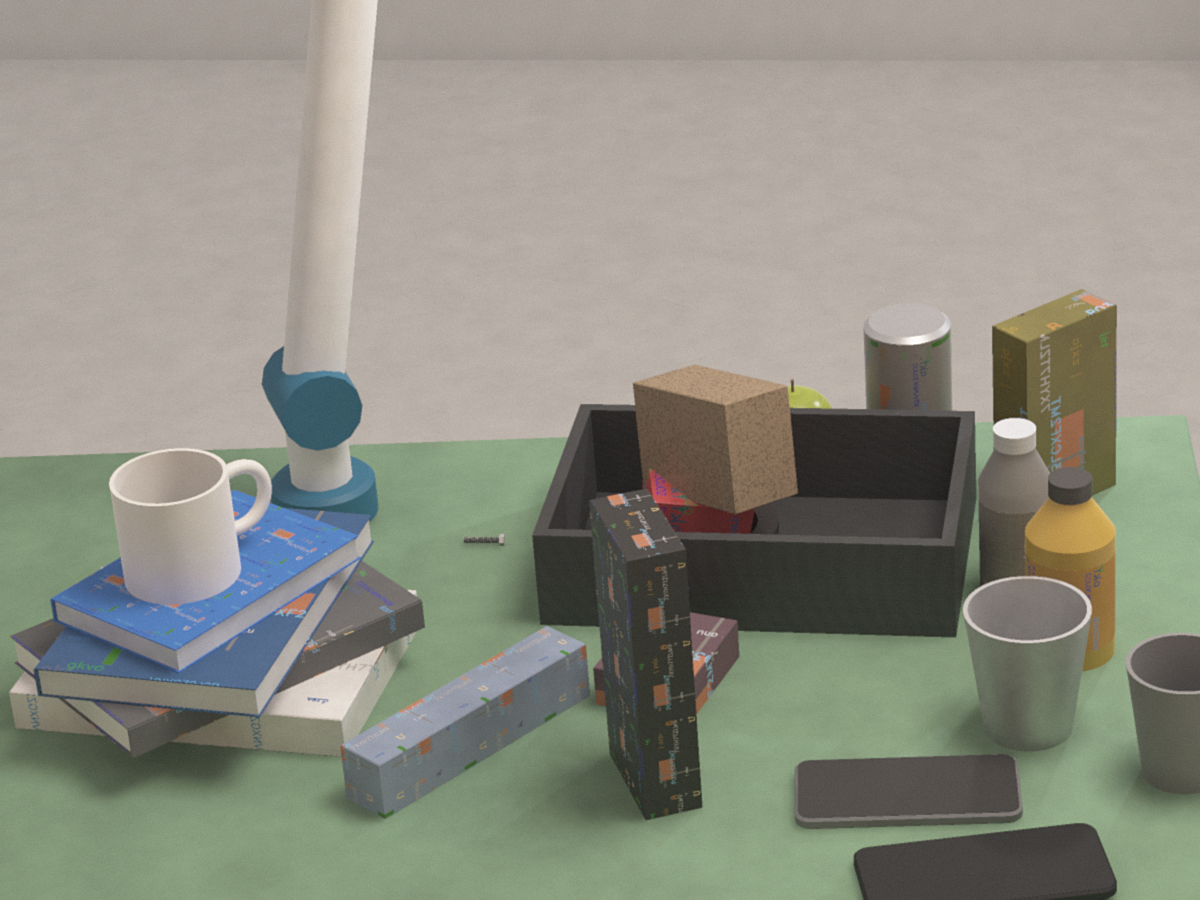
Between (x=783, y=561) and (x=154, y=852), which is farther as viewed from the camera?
(x=783, y=561)

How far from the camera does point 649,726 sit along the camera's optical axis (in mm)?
2184

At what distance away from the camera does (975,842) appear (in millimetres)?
2156

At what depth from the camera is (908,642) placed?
238.8 centimetres

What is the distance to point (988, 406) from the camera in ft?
15.117

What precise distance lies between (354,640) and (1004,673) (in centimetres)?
45.6

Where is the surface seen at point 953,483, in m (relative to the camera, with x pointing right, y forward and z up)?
(0.254, 2.431, -0.024)

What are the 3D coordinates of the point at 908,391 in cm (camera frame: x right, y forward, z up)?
(23.3, 255.3, 4.4)

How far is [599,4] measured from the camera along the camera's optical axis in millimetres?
5762

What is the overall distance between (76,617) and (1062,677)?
674 millimetres

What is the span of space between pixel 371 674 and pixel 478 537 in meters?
0.229

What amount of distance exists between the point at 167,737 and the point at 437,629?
0.818 feet

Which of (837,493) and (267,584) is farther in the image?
(837,493)

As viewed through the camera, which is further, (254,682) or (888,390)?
(888,390)

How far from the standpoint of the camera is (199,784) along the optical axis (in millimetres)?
2291

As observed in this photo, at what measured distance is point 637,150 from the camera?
214.90 inches

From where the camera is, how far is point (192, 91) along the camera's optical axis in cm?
581.4
